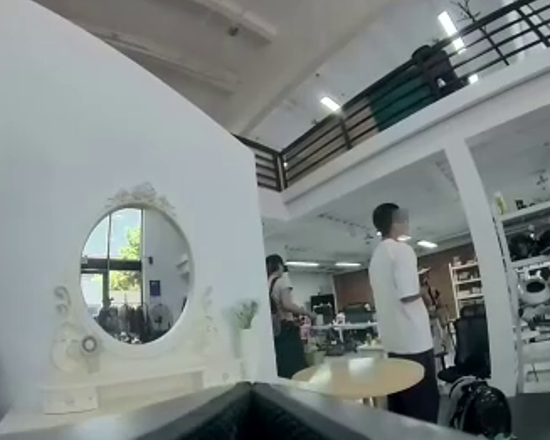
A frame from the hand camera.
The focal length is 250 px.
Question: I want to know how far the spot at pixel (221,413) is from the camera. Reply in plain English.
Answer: 0.07 m, roughly.

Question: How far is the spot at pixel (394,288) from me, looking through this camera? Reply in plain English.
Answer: I'd estimate 1.40 m.

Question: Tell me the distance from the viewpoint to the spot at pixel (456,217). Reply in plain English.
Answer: 4.83 m from the camera.

